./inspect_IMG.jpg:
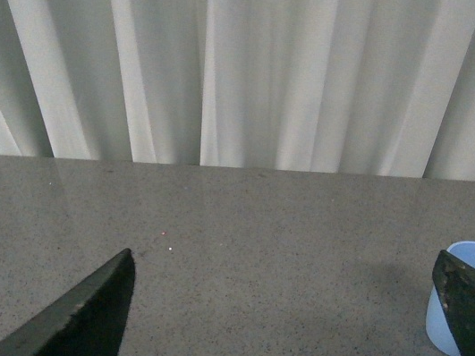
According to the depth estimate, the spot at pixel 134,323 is 38.3 centimeters from the camera.
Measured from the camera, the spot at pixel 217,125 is 63.1 centimeters away.
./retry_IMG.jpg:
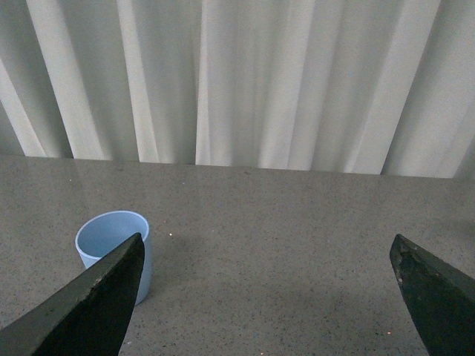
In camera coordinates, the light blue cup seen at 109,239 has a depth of 36.9 centimeters.
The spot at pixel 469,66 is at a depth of 53.7 centimeters.
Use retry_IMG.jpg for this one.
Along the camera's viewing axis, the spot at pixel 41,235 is 47.3 centimeters out.
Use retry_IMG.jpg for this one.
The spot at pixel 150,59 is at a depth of 53.9 centimeters.
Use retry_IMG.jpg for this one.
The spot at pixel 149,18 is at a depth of 50.6 centimeters.
